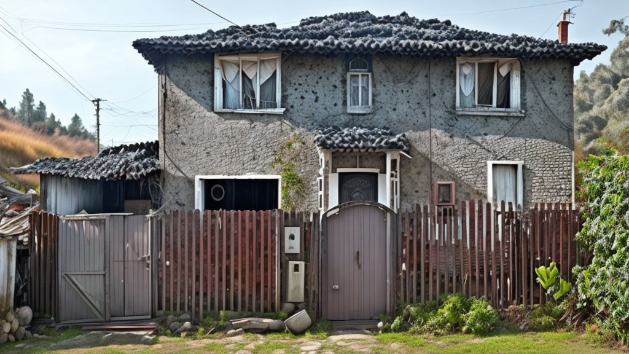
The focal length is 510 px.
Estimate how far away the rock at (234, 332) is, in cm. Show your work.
Edges: (225, 334), (244, 331)
Actual span: about 29.5 cm
Span in pixels = sqrt((244 - 225)^2 + (334 - 331)^2) = 19 px
Distance from the camera = focal length * actual span / span in pixels = 510 * 29.5 / 19 = 791.8 cm
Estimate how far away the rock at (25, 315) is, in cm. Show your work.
Edges: (24, 305), (24, 326)
Actual span: about 32.3 cm
Span in pixels = 326 - 305 = 21 px
Distance from the camera = focal length * actual span / span in pixels = 510 * 32.3 / 21 = 784.4 cm
